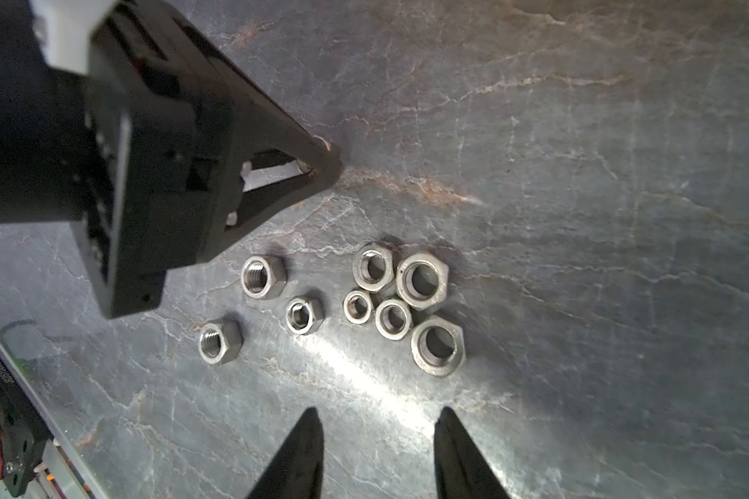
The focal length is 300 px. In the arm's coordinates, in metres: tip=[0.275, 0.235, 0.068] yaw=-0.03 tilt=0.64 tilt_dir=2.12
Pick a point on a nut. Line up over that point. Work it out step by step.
Nut: at (437, 356)
Going straight down, the gripper lands at: (419, 375)
Gap right in the picture ~ 0.010 m
Gap up in the picture ~ 0.009 m
Picture right, in the arm's axes = (cos(yaw), sin(yaw)) = (cos(-0.03), sin(-0.03)) = (1.000, -0.030)
Picture up, in the arm's axes = (-sin(yaw), cos(yaw)) = (0.030, 1.000)
Move = gap right * picture right + gap up * picture up = 0.010 * (1.000, -0.030) + 0.009 * (0.030, 1.000) = (0.010, 0.009) m
New position = tip + move = (0.275, 0.235) + (0.010, 0.009) = (0.285, 0.244) m
Length of the move = sqrt(0.010**2 + 0.009**2) = 0.013 m
Lined up to begin with (within 0.02 m)? 0.013 < 0.02, so yes
